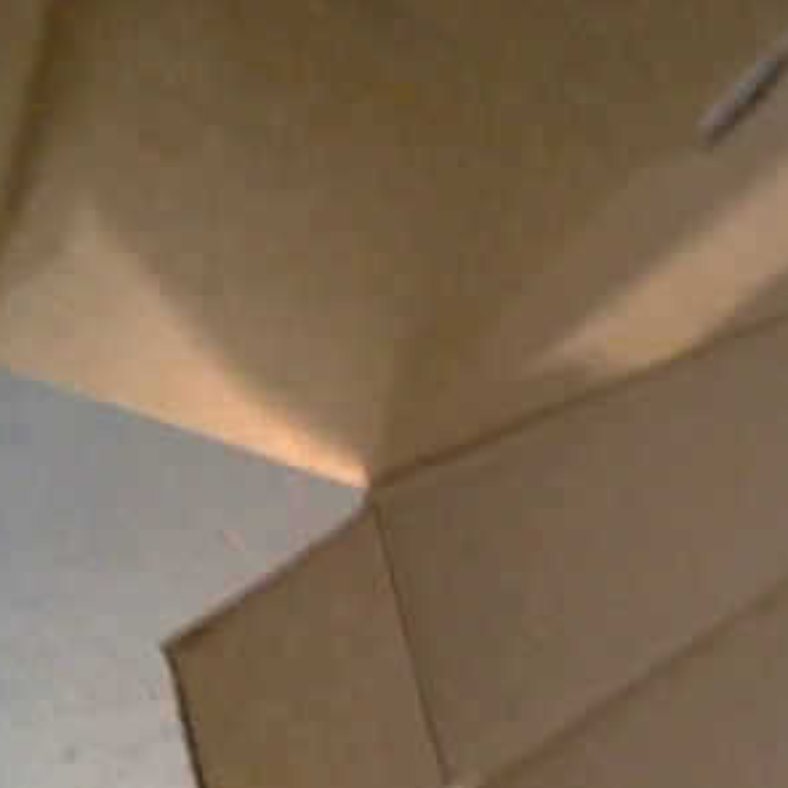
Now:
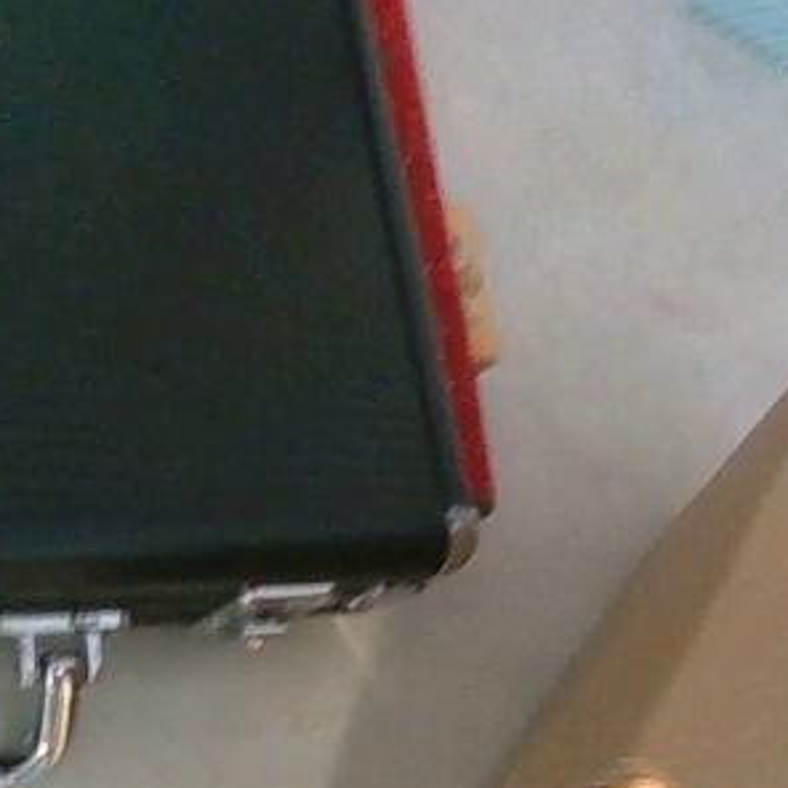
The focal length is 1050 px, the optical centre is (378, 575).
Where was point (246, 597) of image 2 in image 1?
out of view
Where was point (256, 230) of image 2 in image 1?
out of view
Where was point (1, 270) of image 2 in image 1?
out of view
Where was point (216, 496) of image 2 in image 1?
out of view
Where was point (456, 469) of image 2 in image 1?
out of view
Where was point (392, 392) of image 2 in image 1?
out of view
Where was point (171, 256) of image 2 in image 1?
out of view
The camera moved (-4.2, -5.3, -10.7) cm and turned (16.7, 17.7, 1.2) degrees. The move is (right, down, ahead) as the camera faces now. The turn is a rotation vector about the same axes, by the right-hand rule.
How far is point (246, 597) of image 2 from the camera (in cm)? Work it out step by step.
Match in image 1: out of view, so can't triangulate
Estimated depth ~ 24.2 cm
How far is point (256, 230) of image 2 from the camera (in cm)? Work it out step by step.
Match in image 1: out of view, so can't triangulate
Estimated depth ~ 25.1 cm
